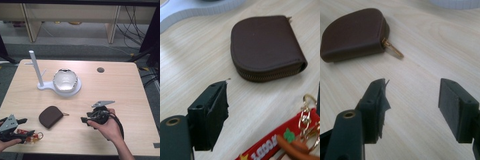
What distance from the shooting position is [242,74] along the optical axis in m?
0.175

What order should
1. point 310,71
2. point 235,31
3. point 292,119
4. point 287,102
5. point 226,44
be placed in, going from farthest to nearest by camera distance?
point 226,44
point 235,31
point 310,71
point 287,102
point 292,119

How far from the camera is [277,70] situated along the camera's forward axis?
158 millimetres

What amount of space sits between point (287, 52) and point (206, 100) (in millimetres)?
128

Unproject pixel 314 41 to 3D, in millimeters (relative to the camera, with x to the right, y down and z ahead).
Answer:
(116, -59, 209)

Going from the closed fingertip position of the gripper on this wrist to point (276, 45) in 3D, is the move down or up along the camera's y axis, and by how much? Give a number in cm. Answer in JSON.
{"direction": "up", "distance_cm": 5.1}

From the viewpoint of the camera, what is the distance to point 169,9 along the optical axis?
0.935ft

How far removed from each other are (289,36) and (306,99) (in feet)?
0.285

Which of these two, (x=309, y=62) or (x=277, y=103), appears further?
(x=309, y=62)

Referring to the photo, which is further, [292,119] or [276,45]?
[276,45]

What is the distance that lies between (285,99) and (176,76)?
141 millimetres

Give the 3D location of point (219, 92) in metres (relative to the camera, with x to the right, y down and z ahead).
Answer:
(-0.012, 0.007, 0.085)

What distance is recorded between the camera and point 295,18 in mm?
252

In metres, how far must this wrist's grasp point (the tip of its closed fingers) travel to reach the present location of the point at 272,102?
0.052

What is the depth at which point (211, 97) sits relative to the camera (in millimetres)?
77

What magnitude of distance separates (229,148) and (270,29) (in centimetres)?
15.8

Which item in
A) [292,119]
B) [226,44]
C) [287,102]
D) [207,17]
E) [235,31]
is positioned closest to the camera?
[292,119]

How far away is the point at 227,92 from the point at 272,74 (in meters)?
0.057

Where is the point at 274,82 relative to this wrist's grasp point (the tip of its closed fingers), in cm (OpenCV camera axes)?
(1.7, -0.5, 6.3)

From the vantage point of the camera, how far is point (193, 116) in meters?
0.069

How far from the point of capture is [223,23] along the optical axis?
264mm

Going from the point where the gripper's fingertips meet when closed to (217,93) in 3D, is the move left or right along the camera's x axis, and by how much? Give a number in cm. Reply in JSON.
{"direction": "left", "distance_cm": 3.8}

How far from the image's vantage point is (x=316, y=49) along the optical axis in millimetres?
199

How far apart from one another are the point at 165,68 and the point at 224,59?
8.1 centimetres

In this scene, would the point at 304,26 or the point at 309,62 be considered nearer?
the point at 309,62

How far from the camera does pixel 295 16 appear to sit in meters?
0.256

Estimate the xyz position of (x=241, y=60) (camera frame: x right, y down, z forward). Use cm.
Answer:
(0.2, -2.2, 17.1)
